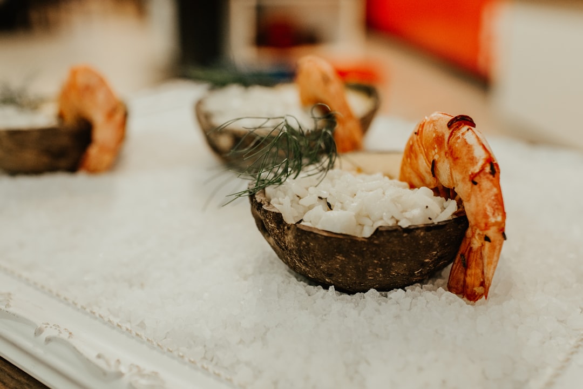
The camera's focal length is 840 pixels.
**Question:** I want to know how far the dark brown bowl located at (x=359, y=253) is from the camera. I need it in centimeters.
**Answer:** roughly 38.6 cm

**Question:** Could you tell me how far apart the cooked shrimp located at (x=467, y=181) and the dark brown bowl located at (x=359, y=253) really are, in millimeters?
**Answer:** roughly 59 mm

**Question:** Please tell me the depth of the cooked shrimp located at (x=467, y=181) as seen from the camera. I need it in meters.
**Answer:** roughly 0.381 m

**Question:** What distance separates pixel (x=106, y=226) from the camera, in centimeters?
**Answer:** roughly 50.7 cm

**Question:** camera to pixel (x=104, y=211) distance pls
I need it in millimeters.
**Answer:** roughly 529 mm

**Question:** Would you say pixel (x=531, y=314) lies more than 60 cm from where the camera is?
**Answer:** no

